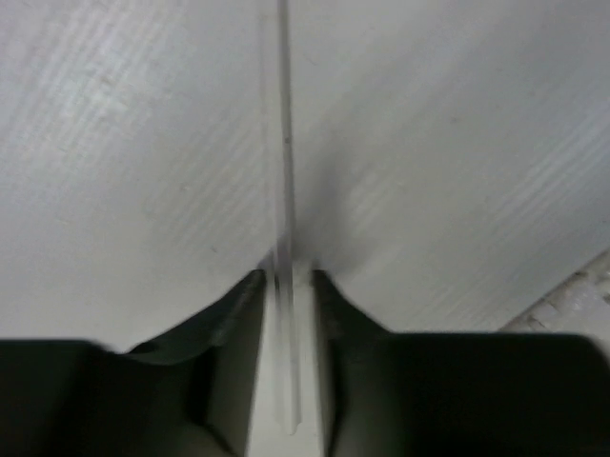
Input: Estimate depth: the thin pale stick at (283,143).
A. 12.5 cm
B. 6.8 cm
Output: A. 12.5 cm
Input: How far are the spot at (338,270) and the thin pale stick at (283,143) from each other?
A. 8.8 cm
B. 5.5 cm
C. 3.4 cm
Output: B. 5.5 cm
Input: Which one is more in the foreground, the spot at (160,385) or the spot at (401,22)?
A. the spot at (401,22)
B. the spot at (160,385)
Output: B. the spot at (160,385)
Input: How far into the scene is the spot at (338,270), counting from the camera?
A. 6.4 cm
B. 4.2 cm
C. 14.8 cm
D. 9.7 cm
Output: C. 14.8 cm
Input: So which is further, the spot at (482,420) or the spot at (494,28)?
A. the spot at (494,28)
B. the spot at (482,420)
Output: A. the spot at (494,28)
